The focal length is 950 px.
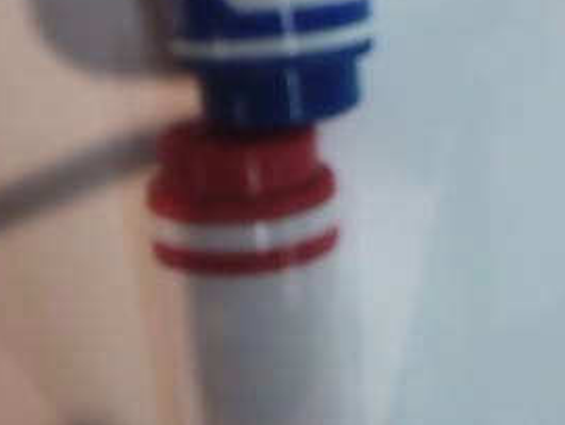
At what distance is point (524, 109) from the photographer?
0.082m

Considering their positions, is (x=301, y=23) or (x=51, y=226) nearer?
(x=301, y=23)

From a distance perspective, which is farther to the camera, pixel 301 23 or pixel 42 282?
pixel 42 282

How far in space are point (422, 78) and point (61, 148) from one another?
0.107 feet

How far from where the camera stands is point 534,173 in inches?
3.29

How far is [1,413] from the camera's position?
99mm

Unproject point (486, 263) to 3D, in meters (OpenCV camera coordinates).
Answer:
(0.019, 0.005, 0.087)

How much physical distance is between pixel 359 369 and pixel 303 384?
0.017 m

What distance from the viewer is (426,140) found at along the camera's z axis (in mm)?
84

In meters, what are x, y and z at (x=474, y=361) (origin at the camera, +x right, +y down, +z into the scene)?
(0.019, 0.015, 0.091)

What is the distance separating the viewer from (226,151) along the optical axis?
7.2 centimetres

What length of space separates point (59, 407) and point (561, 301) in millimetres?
51

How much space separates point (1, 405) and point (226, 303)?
0.118ft

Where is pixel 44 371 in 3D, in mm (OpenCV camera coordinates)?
(-23, 16, 96)

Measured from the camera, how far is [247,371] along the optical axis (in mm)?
76

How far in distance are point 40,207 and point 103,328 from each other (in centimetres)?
1.3

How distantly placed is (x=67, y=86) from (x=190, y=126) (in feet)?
0.046

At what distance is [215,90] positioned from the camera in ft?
0.236

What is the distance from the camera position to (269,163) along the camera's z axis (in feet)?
0.237

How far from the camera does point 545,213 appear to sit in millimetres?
85
